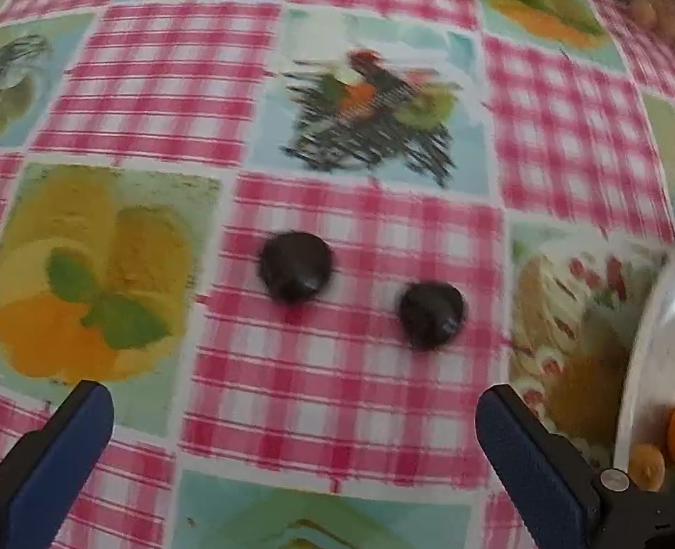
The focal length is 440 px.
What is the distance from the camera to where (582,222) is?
0.194m

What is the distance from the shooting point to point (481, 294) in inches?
7.02

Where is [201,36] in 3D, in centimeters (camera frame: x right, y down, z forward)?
(-7.6, -13.7, 21.6)

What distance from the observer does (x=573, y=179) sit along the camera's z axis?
0.664ft

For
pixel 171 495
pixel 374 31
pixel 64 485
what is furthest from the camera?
pixel 374 31

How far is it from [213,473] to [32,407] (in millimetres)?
84

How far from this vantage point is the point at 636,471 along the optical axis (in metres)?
0.138

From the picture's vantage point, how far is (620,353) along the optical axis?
0.569ft

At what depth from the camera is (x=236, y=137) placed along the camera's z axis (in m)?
0.195

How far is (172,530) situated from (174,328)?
8.1 cm

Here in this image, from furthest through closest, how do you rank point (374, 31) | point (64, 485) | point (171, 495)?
point (374, 31) → point (171, 495) → point (64, 485)

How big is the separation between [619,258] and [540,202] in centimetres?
5.3

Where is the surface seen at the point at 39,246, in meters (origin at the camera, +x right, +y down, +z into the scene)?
(-0.138, -0.012, 0.170)

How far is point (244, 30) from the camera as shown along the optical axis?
0.219 metres

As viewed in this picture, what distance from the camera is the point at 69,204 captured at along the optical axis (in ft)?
0.582

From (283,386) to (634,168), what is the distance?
227 mm

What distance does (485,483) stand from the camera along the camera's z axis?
0.153m

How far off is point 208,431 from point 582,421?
0.156 meters

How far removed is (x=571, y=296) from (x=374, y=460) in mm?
113

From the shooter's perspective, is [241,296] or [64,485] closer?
[64,485]

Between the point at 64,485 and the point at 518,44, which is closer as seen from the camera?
the point at 64,485

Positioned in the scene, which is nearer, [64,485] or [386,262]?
[64,485]

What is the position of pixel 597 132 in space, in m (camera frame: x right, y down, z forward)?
(0.155, -0.080, 0.214)
